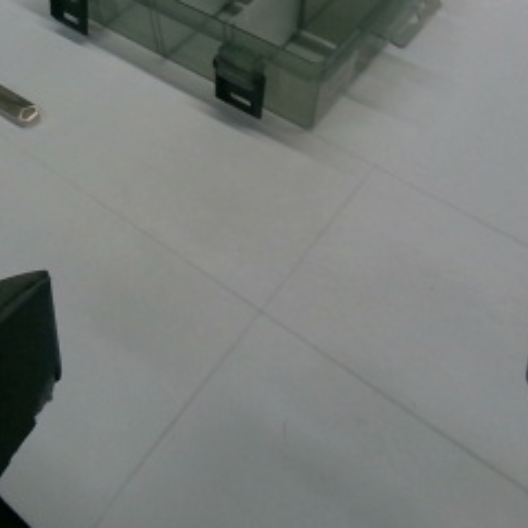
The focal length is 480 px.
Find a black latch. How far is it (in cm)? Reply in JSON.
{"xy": [236, 62], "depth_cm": 21.8}
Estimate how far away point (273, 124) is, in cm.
24.2
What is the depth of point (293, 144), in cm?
23.6
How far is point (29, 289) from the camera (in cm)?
8.1
